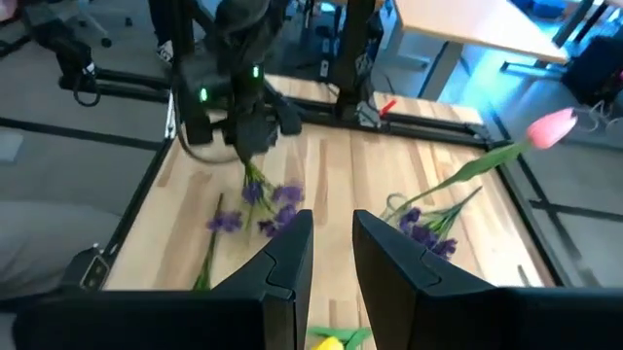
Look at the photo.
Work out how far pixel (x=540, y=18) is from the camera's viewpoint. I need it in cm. 399.4 centimetres
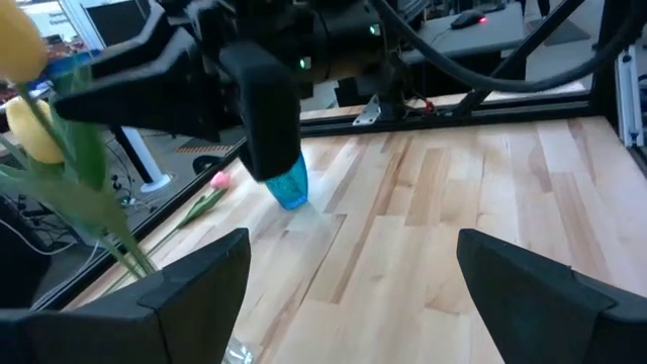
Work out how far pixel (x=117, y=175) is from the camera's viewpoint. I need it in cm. 344.5 centimetres
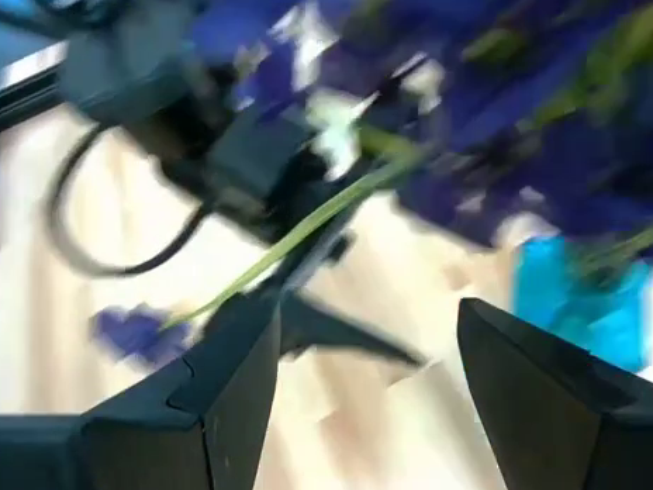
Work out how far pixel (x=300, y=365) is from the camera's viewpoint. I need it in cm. 35.7 centimetres
